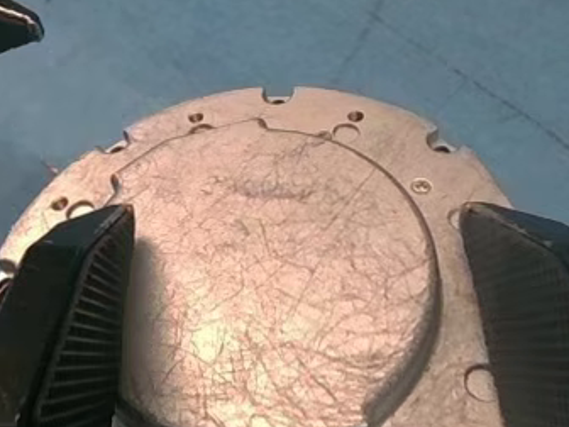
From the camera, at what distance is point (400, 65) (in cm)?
20.0

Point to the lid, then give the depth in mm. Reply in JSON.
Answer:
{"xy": [275, 270], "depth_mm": 102}

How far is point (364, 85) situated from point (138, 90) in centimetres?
6.9

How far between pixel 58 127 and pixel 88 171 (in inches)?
2.85

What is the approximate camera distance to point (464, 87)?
192 millimetres

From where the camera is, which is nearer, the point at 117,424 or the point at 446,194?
the point at 117,424

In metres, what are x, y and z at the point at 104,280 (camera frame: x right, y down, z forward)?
(-0.024, 0.009, 0.089)

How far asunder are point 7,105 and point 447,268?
151 mm

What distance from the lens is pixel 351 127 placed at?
129 millimetres

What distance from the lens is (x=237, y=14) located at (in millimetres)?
221

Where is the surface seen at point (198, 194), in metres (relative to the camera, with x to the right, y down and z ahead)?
(-0.015, -0.003, 0.113)

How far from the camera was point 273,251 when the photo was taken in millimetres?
104

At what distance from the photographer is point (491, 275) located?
0.099m

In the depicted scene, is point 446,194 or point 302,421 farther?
point 446,194

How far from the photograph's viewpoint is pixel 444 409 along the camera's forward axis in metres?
0.094

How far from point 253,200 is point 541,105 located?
0.109 metres

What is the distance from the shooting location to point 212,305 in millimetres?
100

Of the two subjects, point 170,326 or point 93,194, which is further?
point 93,194
